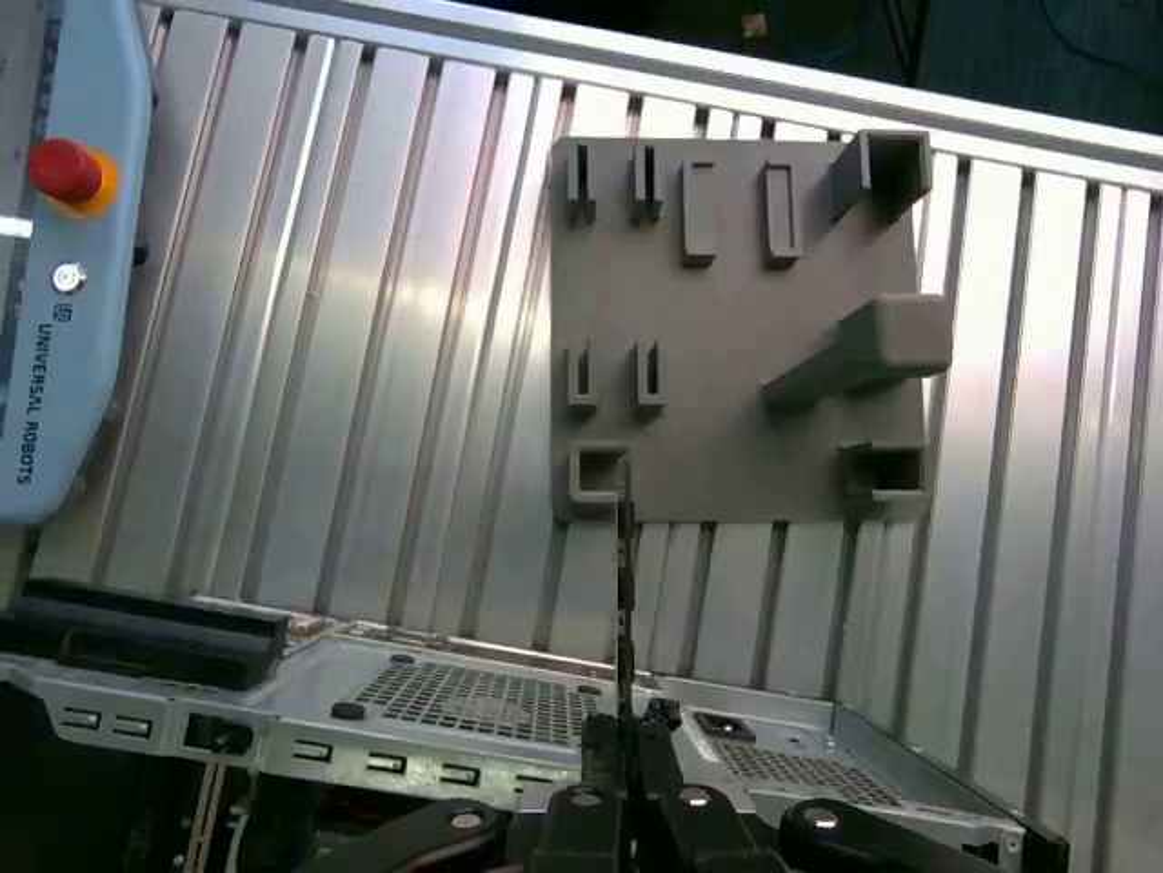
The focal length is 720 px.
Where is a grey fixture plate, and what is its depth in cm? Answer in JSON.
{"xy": [693, 291], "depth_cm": 39.9}
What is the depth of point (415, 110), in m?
0.409
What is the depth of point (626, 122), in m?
0.415
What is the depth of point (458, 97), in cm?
41.1
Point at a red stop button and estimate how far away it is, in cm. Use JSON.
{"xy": [62, 168], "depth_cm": 33.4}
